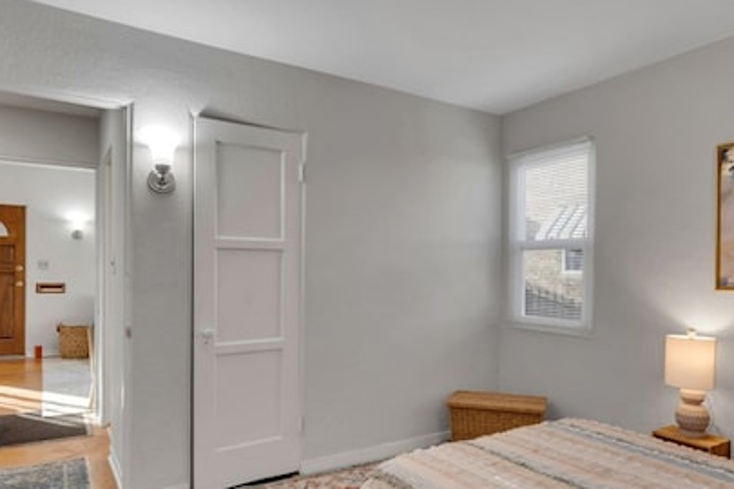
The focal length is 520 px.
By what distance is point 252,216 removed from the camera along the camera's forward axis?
3.34m

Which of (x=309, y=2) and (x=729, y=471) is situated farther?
(x=309, y=2)

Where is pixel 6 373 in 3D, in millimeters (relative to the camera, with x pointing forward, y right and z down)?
(7008, -4512, 1682)

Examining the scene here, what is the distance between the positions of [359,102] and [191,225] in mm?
1434

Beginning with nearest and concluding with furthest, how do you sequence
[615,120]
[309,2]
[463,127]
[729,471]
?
[729,471], [309,2], [615,120], [463,127]

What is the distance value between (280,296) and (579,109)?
2441 mm

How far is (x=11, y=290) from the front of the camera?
8307 millimetres

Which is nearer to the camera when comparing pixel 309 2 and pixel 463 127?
pixel 309 2

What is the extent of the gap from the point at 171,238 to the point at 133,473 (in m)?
1.32

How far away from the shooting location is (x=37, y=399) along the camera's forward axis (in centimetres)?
557

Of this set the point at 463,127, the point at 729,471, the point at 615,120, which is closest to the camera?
the point at 729,471

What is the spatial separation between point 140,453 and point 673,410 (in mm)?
3098

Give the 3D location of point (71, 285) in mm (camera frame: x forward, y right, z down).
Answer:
(8694, -4559, 692)

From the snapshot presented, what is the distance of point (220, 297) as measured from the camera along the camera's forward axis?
10.5 ft

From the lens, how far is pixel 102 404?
15.4 feet

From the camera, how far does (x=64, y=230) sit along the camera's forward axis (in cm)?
875

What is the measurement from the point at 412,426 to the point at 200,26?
291 centimetres

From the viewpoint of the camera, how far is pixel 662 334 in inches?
118

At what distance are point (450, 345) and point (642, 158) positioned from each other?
191cm

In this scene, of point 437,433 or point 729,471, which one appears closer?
point 729,471

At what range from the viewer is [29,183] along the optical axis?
27.6 ft

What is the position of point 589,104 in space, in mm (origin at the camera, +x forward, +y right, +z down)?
(3577, 1560, -965)

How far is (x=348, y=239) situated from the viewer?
365 cm
